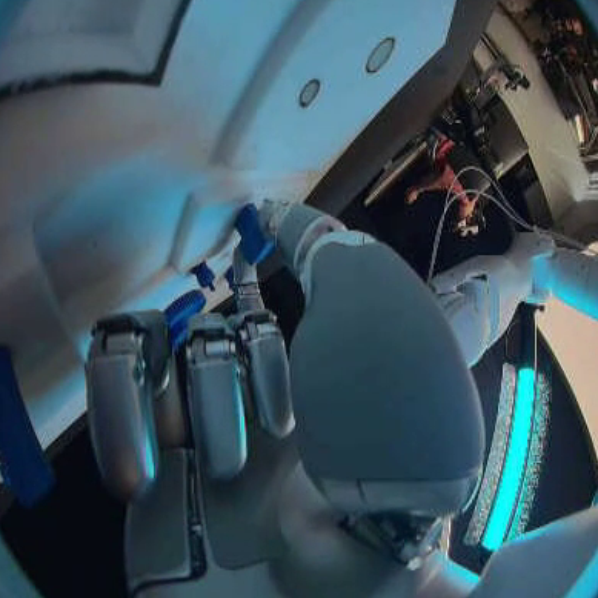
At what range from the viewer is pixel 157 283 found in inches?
4.64

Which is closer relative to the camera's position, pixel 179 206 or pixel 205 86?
pixel 205 86

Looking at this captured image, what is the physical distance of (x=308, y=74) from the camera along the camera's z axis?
65mm

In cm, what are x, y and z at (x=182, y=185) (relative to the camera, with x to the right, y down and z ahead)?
(-4.9, -3.8, 7.4)

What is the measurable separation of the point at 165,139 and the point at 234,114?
28 millimetres

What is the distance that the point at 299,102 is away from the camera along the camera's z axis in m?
0.08

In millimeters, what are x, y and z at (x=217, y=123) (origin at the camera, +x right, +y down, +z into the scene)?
(-31, -52, 63)

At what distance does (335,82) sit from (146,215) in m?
0.10

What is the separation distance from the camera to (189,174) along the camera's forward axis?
73 millimetres

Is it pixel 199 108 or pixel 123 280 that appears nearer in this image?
pixel 199 108

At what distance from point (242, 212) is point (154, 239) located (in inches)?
2.23

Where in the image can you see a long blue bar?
(6, 418)

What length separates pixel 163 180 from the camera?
0.211ft

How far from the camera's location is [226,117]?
64mm

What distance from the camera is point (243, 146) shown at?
0.08m

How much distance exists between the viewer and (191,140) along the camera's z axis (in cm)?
6.1

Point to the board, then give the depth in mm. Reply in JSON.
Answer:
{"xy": [168, 109], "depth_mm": 44}

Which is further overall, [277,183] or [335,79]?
[277,183]

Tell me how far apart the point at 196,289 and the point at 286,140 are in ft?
0.46
